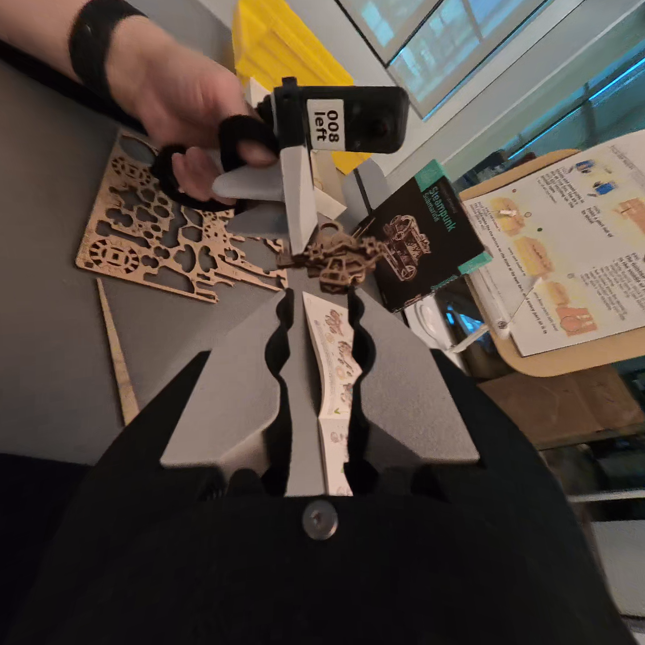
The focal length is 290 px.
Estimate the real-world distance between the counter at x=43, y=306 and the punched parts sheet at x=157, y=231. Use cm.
Approximately 10.8 cm.

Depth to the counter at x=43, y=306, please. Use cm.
That's 17.8 cm.

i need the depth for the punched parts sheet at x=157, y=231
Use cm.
Its depth is about 25.6 cm.

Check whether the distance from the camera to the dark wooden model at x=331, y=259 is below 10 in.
yes

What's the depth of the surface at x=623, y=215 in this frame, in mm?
Depth: 401 mm.

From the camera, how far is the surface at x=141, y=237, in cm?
Looks like 23.9 cm.

